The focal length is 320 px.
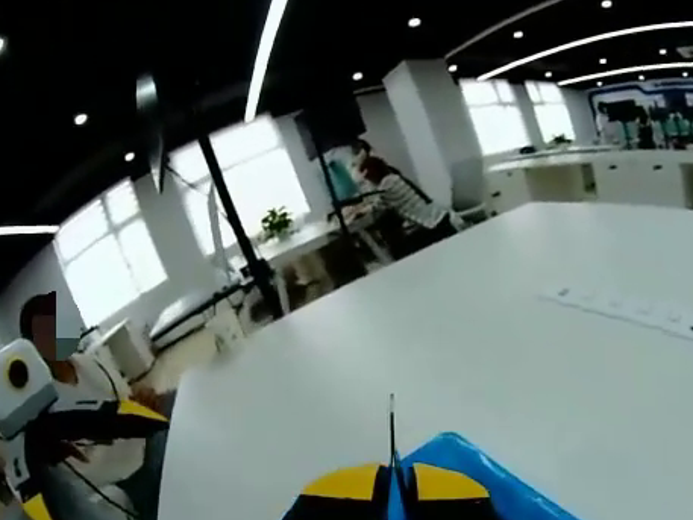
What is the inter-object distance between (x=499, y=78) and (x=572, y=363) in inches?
248.13

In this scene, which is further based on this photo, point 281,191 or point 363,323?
point 281,191

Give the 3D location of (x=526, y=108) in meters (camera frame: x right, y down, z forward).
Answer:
(3.318, -3.131, 5.024)

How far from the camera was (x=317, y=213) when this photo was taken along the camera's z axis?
442.9cm

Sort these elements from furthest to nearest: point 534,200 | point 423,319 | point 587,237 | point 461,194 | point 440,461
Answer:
point 534,200
point 461,194
point 587,237
point 423,319
point 440,461

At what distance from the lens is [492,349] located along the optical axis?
323 millimetres

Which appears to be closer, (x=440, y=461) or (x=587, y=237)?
(x=440, y=461)

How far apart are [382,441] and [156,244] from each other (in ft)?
14.362

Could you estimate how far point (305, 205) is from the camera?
14.352ft

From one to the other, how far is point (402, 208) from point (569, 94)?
645.0cm

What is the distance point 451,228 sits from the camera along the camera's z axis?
2.057 m

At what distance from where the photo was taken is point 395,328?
46.4 cm

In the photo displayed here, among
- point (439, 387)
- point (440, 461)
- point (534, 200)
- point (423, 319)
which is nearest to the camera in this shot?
point (440, 461)

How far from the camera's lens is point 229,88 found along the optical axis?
316.1 centimetres

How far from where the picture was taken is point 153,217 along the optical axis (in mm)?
3723

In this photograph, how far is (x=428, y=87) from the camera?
3.442 metres

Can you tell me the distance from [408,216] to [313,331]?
1.621 meters

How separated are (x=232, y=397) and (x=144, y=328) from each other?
4248 millimetres

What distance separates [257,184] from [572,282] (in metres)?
4.191

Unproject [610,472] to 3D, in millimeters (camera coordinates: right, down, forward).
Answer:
(176, 138, 123)

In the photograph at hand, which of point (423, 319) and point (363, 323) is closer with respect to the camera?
point (423, 319)

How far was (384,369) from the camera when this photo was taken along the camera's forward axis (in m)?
0.372

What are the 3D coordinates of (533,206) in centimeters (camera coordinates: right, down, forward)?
(59.3, -19.4, 90.6)
